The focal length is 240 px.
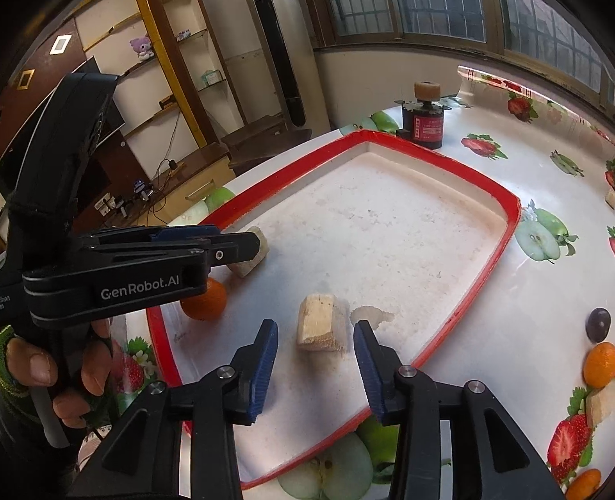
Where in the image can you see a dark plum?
[598, 324]

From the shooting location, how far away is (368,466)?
0.089m

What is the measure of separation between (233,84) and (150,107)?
680 millimetres

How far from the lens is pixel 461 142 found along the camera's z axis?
272 millimetres

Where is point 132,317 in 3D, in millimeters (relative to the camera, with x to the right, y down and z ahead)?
(-180, 66, 192)

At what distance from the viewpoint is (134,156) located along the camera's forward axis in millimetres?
1421

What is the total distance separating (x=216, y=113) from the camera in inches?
64.40

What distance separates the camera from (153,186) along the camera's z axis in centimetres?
151.3

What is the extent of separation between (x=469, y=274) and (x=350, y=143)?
202 millimetres

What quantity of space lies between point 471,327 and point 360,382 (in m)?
0.082

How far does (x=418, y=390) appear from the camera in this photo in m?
0.063

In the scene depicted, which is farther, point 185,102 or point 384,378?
point 185,102

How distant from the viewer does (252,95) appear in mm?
1693

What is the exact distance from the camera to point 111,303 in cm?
6.2

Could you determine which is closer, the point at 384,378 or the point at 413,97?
the point at 384,378

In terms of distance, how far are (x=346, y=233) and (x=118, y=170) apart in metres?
2.028

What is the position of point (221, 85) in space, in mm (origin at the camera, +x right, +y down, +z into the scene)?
(-677, -1302, 1478)

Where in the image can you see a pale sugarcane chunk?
(246, 268)

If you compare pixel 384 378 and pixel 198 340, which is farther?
pixel 198 340
